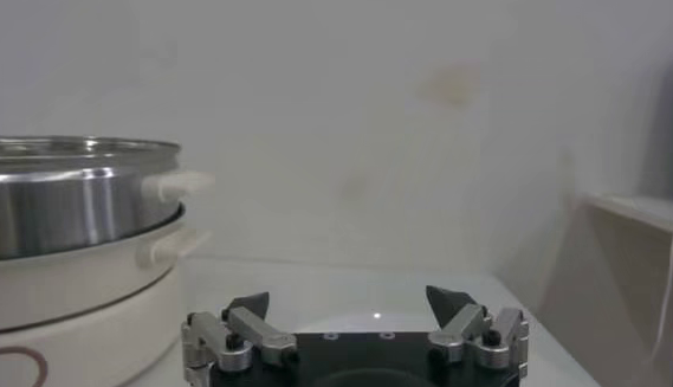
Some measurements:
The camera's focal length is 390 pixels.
Judging by eye, pixel (357,20) is 61.3 centimetres from the camera.
From the viewpoint, pixel (92,71) is farther than pixel (94,220) by approximately 34.9 centimetres.
From the lens, pixel (578,247) is about 67.5 centimetres away.
Pixel (8,327) and pixel (92,71) sit about 51.3 centimetres from each other.
